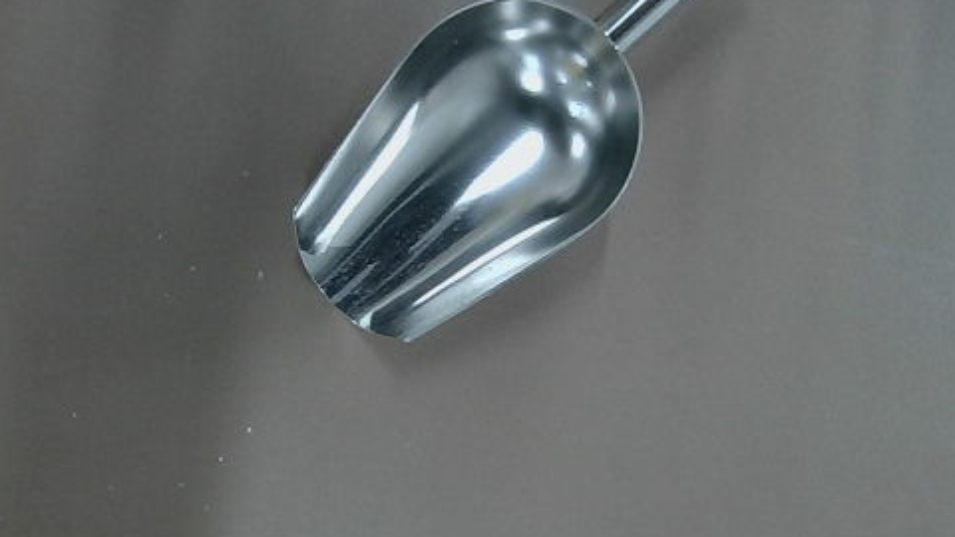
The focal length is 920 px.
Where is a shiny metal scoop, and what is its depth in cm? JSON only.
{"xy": [494, 148], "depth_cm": 36.1}
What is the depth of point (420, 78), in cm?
35.2
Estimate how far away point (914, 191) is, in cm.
39.6
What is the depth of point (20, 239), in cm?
37.3
